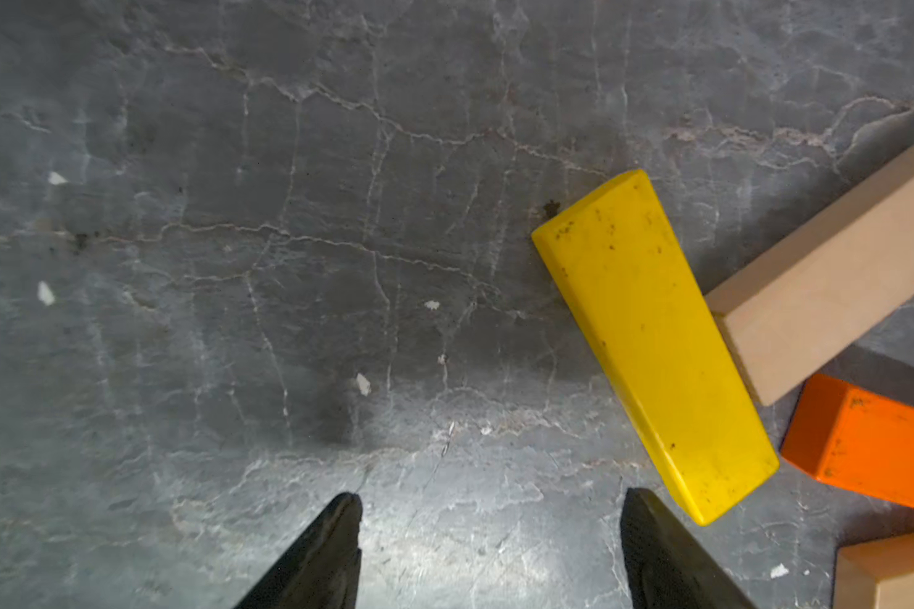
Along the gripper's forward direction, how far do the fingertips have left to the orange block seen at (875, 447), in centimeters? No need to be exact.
3 cm.
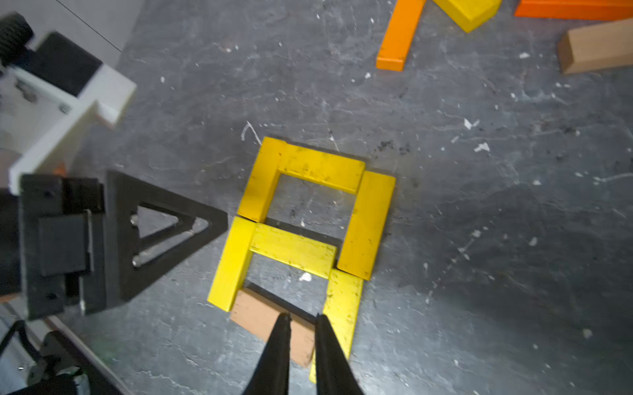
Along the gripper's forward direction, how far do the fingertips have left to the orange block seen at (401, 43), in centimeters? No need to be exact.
21 cm.
